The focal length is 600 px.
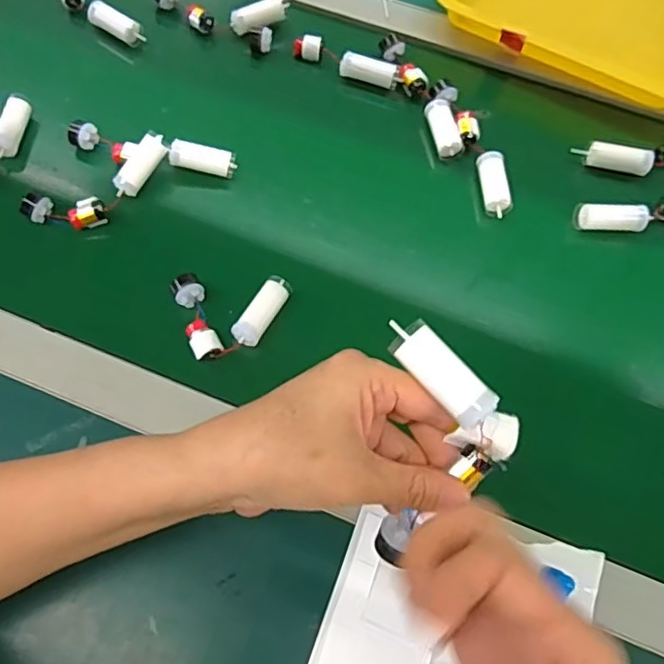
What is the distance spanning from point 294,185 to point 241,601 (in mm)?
321

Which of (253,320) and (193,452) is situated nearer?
(193,452)

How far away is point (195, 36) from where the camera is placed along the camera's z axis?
0.573m

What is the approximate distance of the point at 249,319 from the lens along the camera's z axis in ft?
1.412

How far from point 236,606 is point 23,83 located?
48.1cm

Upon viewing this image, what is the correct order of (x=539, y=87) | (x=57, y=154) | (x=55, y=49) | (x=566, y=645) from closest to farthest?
(x=566, y=645)
(x=57, y=154)
(x=55, y=49)
(x=539, y=87)

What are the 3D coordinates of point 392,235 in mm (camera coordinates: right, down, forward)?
(47, -80, 503)

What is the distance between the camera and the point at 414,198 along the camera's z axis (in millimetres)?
522

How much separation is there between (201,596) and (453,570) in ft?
0.648

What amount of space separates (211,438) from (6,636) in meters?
0.201

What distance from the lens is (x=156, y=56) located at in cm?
55.8

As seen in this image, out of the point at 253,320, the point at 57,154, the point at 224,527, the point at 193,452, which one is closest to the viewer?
the point at 193,452

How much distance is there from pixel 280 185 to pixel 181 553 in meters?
0.300

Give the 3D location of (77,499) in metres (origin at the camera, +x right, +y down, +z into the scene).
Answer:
(-0.116, 0.075, 0.262)

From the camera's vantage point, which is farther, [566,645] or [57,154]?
[57,154]

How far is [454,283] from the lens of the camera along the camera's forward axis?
48.9 centimetres

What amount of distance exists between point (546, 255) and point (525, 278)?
0.113 feet

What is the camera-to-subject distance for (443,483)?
0.284 metres

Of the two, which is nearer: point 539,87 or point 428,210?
point 428,210

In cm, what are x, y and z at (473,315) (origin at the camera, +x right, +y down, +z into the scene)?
(10.5, -1.3, 47.5)

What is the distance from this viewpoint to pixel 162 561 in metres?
0.363

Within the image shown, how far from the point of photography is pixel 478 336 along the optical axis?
47.0cm

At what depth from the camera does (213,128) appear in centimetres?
51.7
